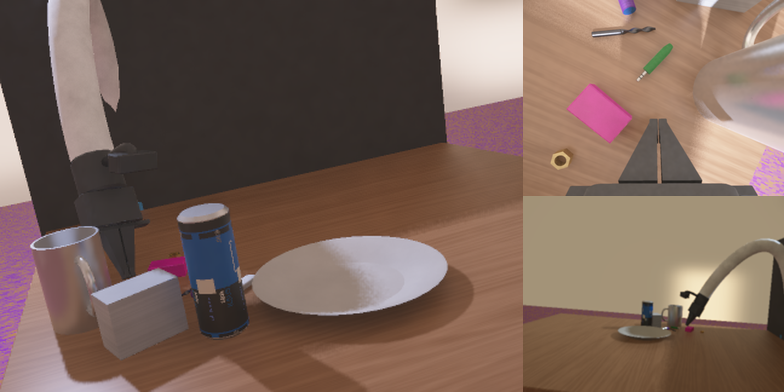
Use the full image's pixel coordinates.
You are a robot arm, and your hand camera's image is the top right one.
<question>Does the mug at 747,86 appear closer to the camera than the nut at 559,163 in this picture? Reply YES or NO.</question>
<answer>YES</answer>
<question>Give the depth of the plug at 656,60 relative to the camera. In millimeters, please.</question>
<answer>approximately 147 mm</answer>
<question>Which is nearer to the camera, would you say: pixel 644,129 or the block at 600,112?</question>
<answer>the block at 600,112</answer>
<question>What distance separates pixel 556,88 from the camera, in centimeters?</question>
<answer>approximately 14.5 cm</answer>
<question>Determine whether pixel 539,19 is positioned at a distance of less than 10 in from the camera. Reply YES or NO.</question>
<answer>YES</answer>
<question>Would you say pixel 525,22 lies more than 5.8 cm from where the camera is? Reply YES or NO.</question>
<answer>YES</answer>
